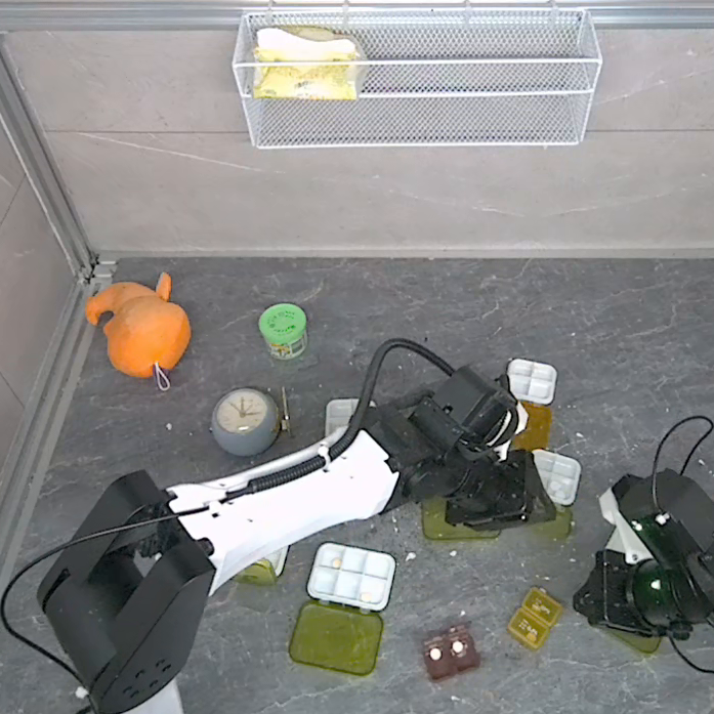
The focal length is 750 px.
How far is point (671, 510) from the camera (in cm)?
58.7
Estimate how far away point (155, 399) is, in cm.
105.7
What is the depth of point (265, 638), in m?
0.853
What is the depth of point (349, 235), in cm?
124.2
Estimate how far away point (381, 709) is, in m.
0.801
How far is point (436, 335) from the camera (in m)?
1.131
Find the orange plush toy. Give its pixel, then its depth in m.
(147, 331), 1.030 m
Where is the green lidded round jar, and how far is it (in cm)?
(283, 326), 107.6 cm
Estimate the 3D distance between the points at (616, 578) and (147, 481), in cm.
43.2
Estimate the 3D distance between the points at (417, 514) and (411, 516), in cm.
0.8
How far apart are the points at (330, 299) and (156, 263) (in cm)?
30.2
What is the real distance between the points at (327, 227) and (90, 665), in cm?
84.9
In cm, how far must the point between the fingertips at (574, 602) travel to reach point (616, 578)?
10.4
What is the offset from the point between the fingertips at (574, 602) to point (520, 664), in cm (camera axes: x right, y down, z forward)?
-4.5, 9.3, 6.5
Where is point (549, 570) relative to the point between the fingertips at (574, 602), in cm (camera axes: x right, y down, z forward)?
-0.1, 0.8, 12.5
